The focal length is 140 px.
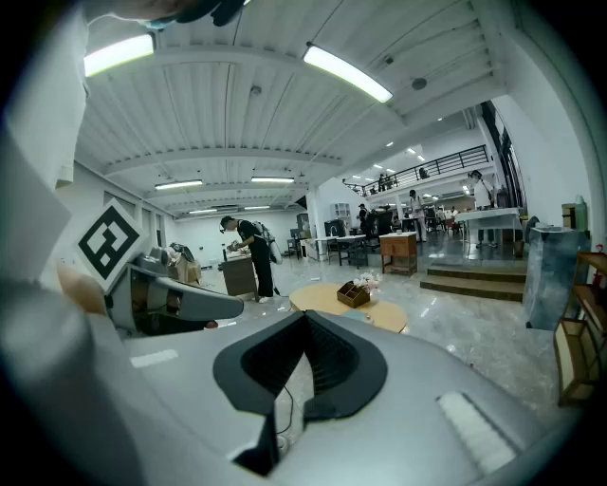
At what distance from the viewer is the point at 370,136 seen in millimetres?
2375

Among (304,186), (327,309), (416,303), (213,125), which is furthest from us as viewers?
(304,186)

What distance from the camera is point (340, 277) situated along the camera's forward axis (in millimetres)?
2805

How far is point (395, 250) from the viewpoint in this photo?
7.333ft

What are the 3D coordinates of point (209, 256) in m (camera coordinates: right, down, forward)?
(-3.607, 0.594, 4.782)

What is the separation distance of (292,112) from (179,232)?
545.8 centimetres

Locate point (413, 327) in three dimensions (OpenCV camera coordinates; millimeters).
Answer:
(1011, 800, 1024)

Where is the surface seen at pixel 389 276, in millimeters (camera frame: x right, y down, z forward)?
(1517, 645, 2333)

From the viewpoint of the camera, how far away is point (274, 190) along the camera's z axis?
4.794m

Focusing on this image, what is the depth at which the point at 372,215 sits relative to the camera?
3723 millimetres

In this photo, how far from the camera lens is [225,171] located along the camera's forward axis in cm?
314.6

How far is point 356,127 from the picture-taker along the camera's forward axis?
6.992ft

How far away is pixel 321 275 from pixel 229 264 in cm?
193.9

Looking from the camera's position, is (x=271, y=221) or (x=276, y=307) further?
(x=271, y=221)

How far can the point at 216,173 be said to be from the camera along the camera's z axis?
10.246 ft

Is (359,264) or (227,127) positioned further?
(359,264)

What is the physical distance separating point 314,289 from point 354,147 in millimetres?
3151

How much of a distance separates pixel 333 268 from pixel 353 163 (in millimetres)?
2748

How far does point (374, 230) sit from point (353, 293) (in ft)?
10.555

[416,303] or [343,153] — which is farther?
[343,153]

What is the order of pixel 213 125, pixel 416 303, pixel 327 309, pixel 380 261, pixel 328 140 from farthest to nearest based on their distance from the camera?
pixel 380 261 → pixel 328 140 → pixel 213 125 → pixel 416 303 → pixel 327 309

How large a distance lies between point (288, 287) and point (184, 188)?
13.323 ft

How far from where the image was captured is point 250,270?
6.856 ft
